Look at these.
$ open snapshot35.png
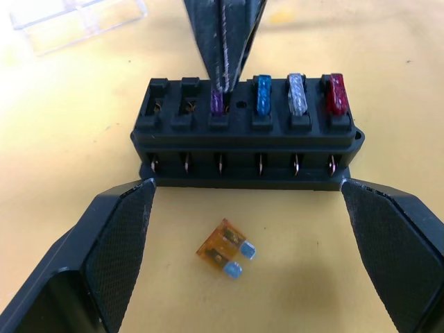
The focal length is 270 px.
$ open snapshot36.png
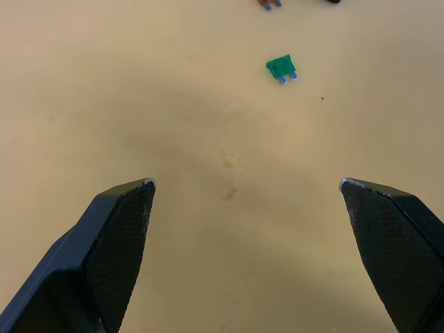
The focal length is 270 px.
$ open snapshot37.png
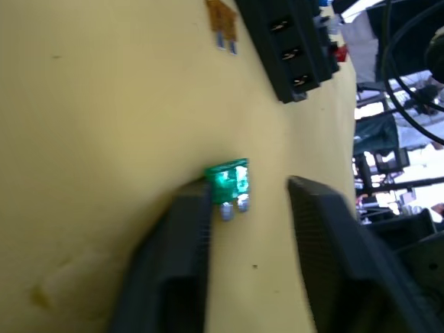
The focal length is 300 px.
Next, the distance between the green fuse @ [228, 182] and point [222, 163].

Looks like 0.8 centimeters.

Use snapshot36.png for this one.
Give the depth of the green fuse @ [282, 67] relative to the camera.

18.1 centimeters from the camera.

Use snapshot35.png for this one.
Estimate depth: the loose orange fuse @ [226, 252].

About 11.2 centimeters from the camera.

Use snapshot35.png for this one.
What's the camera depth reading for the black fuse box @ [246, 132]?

The camera is 10.8 centimeters from the black fuse box @ [246, 132].

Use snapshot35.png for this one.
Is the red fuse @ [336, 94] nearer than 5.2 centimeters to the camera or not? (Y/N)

N

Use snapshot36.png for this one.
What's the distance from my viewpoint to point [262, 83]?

It's roughly 17.6 centimeters from the lens.

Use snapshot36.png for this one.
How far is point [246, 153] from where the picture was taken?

Approximately 15.2 centimeters.

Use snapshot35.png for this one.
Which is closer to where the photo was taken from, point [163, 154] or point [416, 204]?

Point [416, 204] is closer to the camera.

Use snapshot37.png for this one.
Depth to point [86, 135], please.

Roughly 6.9 centimeters.

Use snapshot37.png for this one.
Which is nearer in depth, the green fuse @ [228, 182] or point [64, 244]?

Going with point [64, 244].

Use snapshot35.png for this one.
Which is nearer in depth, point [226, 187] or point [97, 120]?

Point [226, 187] is the nearer one.

